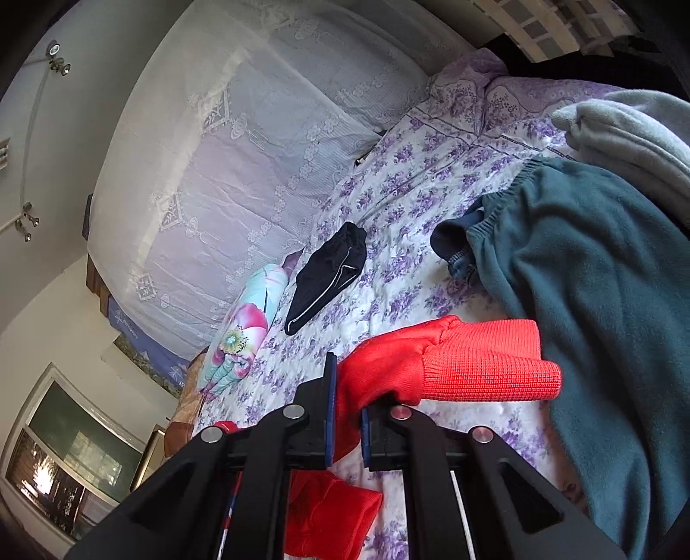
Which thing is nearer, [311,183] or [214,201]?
[311,183]

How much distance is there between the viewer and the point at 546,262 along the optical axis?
14.0 centimetres

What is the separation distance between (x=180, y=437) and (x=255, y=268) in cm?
74.7

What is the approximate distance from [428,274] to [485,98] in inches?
18.80

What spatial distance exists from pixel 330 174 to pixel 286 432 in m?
0.767

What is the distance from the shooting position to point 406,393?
83 mm

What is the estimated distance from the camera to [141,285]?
1.025 metres

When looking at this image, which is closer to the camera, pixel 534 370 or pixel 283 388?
pixel 534 370

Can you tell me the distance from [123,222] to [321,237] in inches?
38.26

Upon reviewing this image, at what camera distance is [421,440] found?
63mm

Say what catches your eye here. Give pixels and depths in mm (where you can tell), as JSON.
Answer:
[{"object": "ribbed red cuff", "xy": [487, 366], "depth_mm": 84}, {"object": "small dark garment", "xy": [327, 271], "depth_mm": 608}, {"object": "rolled floral blanket", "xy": [245, 327], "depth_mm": 729}, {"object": "sheer white lace curtain", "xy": [224, 172]}]

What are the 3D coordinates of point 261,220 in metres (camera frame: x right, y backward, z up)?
(-0.304, -0.884, 0.261)

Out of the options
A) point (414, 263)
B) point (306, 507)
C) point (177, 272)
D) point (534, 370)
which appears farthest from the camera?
point (177, 272)

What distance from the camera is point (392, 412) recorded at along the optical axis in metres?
0.076

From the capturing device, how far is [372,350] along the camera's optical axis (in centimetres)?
10.6

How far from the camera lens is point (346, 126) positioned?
62.8 cm

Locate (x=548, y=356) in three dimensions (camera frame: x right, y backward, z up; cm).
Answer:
(12.6, -12.7, -3.8)

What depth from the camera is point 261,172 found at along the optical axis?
0.767 metres
